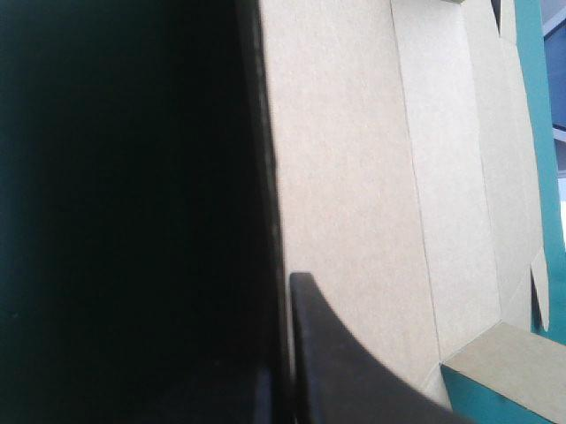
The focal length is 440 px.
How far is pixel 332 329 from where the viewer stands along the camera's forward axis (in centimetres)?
8.6

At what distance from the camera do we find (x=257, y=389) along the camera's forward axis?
67mm

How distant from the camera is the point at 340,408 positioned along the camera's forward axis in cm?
6.1

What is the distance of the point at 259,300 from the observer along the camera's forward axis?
0.099 metres

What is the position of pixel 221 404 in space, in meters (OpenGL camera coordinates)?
(-0.008, -0.031, -0.063)

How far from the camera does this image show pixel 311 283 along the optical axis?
108 millimetres

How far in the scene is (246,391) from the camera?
0.067 meters

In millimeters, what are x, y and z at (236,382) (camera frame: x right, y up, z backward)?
(-7, -30, -70)

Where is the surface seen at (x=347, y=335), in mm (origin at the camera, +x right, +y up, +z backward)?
(13, -28, -85)

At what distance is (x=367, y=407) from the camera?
2.40 inches

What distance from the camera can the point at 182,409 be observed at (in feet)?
0.204

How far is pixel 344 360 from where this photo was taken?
7.5cm
